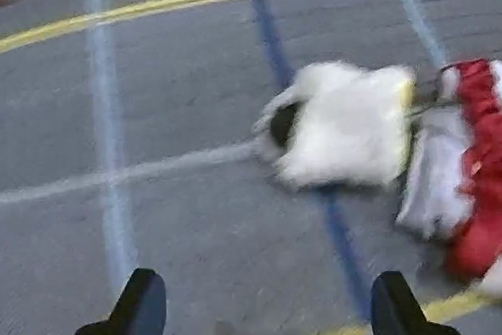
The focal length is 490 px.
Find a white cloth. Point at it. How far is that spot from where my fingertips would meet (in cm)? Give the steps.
Where the fingertips would meet: pixel (264, 274), depth ≈ 13.1 cm
White cloth: pixel (352, 120), depth ≈ 22.0 cm
Ahead = object depth − fingertip depth = 22.0 − 13.1 = 8.9 cm
Right of the fingertips ≈ 4.0 cm
Down from the fingertips ≈ -4.6 cm
Distance = √(ahead² + right² + down²) = √(8.9² + 4.0² + (-4.6)²) = 10.8 cm
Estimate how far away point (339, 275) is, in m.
0.22
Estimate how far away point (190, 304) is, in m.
0.21
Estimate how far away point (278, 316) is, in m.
0.21
